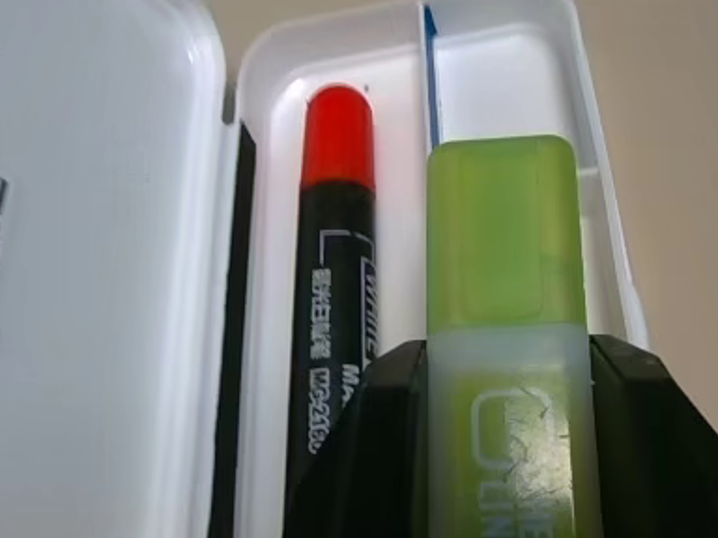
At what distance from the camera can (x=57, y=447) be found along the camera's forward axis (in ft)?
0.431

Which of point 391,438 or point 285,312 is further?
point 285,312

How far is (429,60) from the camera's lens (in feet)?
0.623

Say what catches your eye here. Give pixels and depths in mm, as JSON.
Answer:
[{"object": "light-green stick", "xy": [503, 241], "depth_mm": 109}, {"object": "red marker", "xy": [335, 260], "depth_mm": 158}]

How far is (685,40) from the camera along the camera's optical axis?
0.610ft

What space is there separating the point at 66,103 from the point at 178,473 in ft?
0.244

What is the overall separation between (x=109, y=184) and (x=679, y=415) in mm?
118

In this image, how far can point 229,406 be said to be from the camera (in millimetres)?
155

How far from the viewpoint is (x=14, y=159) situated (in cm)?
14.1

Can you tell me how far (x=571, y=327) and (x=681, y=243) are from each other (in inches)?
2.67

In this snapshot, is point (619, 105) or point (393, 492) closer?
point (393, 492)

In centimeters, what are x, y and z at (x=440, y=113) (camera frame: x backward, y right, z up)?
(-18.8, 2.1, 3.9)

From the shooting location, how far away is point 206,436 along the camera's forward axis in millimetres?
150

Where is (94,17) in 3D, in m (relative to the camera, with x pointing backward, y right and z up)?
(-0.165, -0.054, 0.051)

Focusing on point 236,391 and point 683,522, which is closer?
point 683,522

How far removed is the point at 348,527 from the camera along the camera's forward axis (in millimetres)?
77

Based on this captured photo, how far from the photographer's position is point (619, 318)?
0.482 feet

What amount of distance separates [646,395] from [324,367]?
69mm
